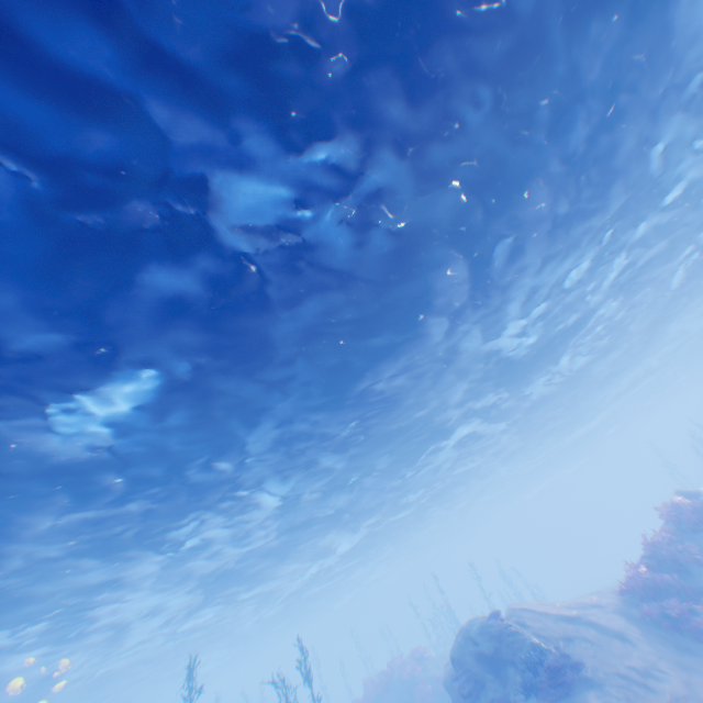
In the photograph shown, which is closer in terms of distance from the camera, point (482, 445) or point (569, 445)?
point (482, 445)

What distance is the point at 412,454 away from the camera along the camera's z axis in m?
21.5

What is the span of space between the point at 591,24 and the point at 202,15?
791 centimetres

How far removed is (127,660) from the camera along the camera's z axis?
26188mm

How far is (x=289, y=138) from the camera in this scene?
6465 millimetres

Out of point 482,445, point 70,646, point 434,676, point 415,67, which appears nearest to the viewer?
point 415,67

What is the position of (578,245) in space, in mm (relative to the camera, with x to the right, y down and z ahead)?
(8510, -3977, 13188)

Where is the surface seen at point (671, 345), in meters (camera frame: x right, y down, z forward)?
(28.25, -0.53, 31.02)

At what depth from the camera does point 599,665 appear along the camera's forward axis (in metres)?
10.8

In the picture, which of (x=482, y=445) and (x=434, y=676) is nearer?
(x=434, y=676)

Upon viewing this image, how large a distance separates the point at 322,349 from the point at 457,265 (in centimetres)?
498

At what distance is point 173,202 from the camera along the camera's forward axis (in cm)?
637

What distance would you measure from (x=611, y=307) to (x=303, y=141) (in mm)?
19237

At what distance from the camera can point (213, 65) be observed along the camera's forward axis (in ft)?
17.5

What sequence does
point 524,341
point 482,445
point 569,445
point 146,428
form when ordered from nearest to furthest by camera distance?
point 146,428
point 524,341
point 482,445
point 569,445

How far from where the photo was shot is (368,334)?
11.5 meters

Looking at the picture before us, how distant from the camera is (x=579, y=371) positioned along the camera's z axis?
24547 mm

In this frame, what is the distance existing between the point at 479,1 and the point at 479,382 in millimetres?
14975

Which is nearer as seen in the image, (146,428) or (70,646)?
(146,428)

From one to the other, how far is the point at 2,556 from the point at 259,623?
3580cm

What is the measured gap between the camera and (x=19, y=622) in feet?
48.7

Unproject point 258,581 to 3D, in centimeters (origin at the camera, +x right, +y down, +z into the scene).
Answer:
(-701, 1738, 2655)

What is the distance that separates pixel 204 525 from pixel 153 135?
1584 cm
